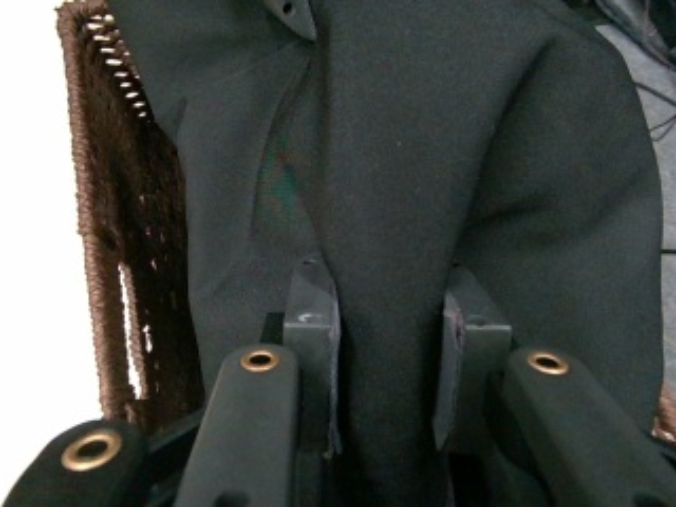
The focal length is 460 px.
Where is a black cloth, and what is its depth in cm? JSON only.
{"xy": [417, 142], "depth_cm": 7.8}
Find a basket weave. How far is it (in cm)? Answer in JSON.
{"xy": [132, 184], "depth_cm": 30.6}
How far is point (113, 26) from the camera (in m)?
0.278
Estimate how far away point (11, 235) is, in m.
0.343
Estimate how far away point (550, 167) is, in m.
0.094
